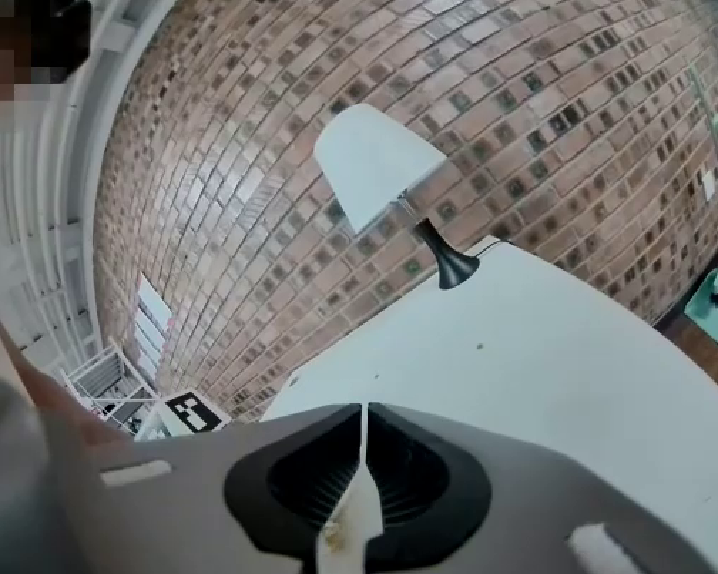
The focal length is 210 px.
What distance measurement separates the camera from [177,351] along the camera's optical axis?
3.348 feet

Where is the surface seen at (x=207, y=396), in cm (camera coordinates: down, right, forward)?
(69.6, -98.7, 112.5)

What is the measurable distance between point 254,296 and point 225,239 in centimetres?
21.9

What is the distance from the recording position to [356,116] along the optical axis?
29.4 cm

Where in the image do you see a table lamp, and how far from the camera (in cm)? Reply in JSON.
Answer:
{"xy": [399, 181], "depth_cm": 29.4}

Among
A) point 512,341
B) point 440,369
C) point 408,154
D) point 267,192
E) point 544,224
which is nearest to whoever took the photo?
point 512,341

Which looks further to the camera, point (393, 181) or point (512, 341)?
point (393, 181)

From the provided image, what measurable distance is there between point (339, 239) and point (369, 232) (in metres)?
0.08

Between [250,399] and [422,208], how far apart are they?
1.18 m

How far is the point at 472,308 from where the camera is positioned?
0.29 meters

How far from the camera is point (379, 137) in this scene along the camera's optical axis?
0.29m

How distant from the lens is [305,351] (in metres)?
0.75

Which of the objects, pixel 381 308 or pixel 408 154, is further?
pixel 381 308

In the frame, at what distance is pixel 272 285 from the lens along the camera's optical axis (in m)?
0.68

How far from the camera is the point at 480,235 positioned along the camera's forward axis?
480 millimetres

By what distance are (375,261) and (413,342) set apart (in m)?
0.28

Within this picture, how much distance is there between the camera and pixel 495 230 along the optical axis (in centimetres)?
46.6

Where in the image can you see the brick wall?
(503, 50)

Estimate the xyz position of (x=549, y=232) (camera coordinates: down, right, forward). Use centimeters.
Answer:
(-14.3, 47.6, 42.7)
